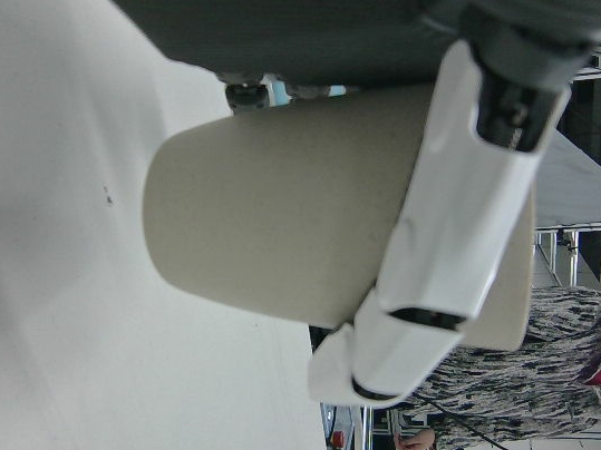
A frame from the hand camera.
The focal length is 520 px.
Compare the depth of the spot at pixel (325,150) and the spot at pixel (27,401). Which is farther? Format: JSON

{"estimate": "spot at pixel (27,401)"}

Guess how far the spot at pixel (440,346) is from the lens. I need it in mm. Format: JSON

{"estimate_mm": 98}

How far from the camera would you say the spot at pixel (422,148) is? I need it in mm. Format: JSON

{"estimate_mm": 87}

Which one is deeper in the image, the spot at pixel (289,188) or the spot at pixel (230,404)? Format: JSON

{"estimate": "spot at pixel (230,404)"}

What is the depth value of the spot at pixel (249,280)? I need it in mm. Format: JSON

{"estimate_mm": 130}

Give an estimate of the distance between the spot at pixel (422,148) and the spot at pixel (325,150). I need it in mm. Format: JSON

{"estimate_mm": 35}

